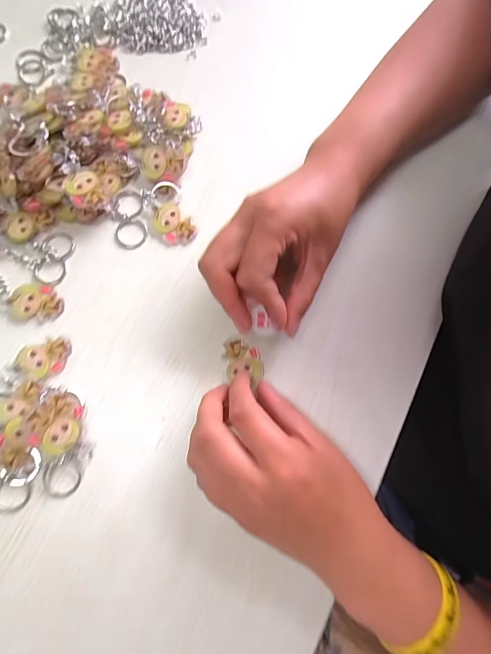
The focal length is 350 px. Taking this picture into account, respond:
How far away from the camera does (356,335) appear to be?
263mm

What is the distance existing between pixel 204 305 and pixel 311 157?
137mm

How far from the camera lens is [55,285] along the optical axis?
27.4 cm

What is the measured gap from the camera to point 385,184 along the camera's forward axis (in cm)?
28.8

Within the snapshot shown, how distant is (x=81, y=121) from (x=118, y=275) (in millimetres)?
131

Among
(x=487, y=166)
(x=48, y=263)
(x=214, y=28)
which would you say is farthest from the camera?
(x=214, y=28)

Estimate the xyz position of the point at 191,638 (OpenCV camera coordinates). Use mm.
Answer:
(-35, 203, 226)

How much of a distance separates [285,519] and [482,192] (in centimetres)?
30.7

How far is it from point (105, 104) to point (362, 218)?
0.242m

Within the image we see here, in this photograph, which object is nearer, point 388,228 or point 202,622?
point 202,622

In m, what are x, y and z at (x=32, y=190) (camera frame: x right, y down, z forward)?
(-0.171, -0.110, 0.277)

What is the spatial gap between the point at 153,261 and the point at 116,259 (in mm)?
29

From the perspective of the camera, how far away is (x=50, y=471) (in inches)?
9.45

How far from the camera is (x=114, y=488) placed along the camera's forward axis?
0.792ft

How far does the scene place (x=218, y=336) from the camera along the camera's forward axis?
0.876 feet

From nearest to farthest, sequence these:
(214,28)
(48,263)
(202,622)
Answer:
(202,622) < (48,263) < (214,28)

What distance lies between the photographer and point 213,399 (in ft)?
0.751

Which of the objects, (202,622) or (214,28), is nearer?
(202,622)

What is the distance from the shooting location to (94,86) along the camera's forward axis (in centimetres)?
30.6

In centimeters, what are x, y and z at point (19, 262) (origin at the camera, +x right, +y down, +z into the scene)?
(-18.2, -5.2, 27.9)

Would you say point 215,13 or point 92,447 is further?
point 215,13

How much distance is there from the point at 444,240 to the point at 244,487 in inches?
9.70

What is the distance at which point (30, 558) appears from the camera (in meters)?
0.232
